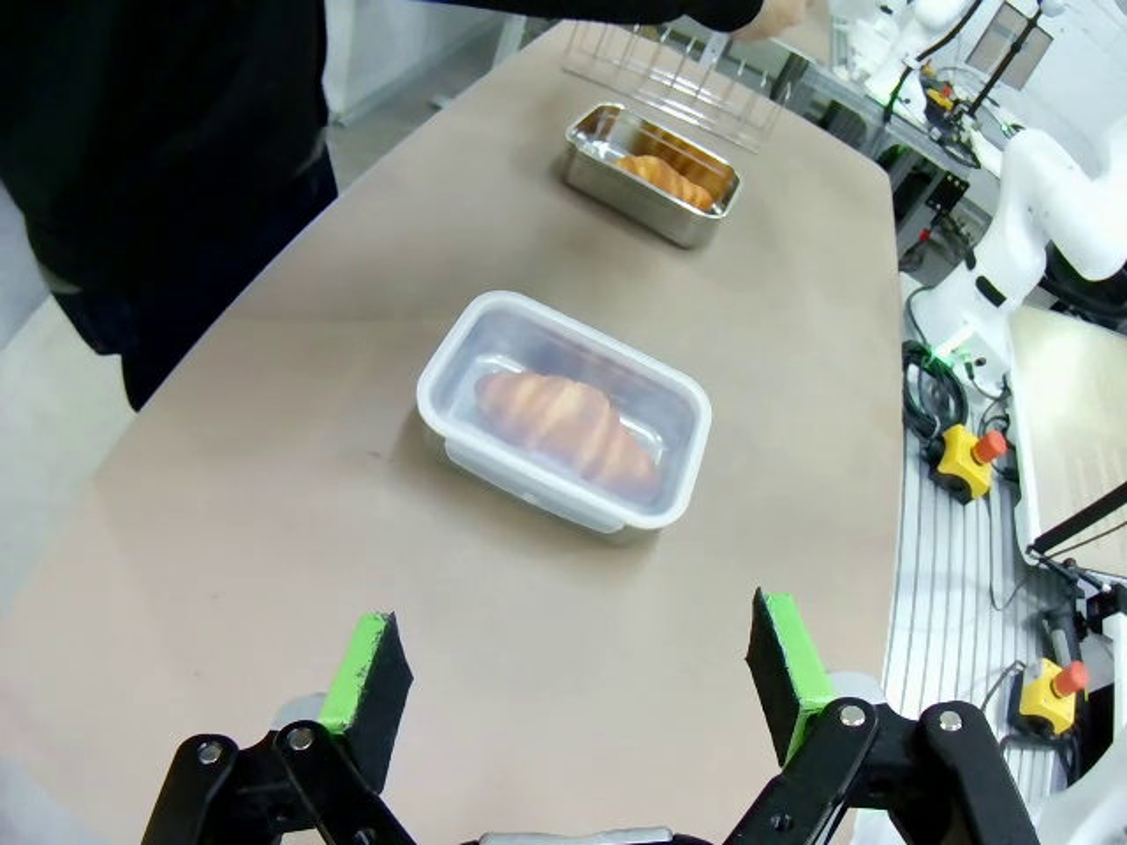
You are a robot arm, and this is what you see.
What's the end-to-end length of the croissant near column 557, row 418? -> 0.143 metres.
What distance separates the croissant near column 557, row 418 from the camera? -> 0.443 metres.
